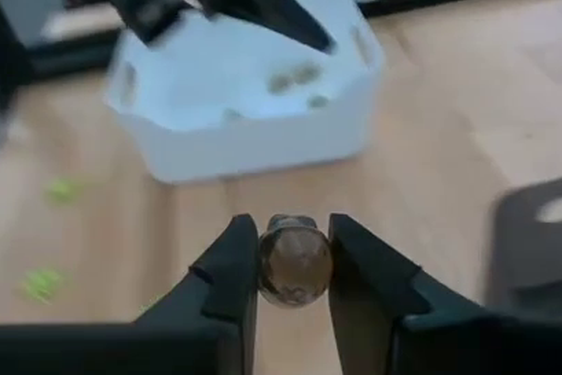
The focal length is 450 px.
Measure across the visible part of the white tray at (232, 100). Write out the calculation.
True span ≈ 18.7 cm
Opposite edges: (112, 108), (384, 65)
Span in pixels = √((384 − 112)² + (108 − 65)²) = 275 px
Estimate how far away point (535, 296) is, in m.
0.25
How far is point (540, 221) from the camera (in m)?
0.22
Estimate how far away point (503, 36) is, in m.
0.44
